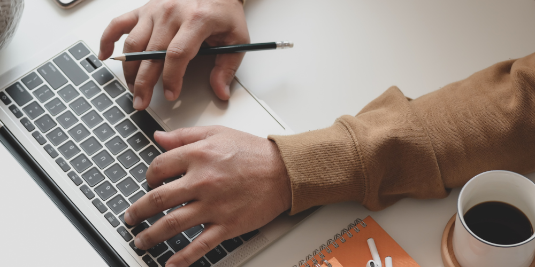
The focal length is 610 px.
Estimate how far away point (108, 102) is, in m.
0.631
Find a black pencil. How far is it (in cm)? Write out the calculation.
Position in the image: (206, 50)
Edge pixels: (110, 58), (293, 44)
Size in the image = sqrt((293 - 110)**2 + (58 - 44)**2) = 184 px
Actual size ~ 19.7 cm
Depth = focal length * actual size / size in the image = 610 * 19.7 / 184 = 65.3 cm
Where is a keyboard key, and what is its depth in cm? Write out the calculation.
Position in the image: (147, 125)
Edge pixels: (137, 112), (165, 151)
Size in the image = sqrt((165 - 137)**2 + (151 - 112)**2) = 48 px
Actual size ~ 4.9 cm
Depth = focal length * actual size / size in the image = 610 * 4.9 / 48 = 62.3 cm
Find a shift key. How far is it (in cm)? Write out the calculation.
Position in the image: (71, 69)
Edge pixels: (58, 55), (83, 81)
Size in the image = sqrt((83 - 58)**2 + (81 - 55)**2) = 36 px
Actual size ~ 3.8 cm
Depth = focal length * actual size / size in the image = 610 * 3.8 / 36 = 64.4 cm
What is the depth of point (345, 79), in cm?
67.0
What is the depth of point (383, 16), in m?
0.710
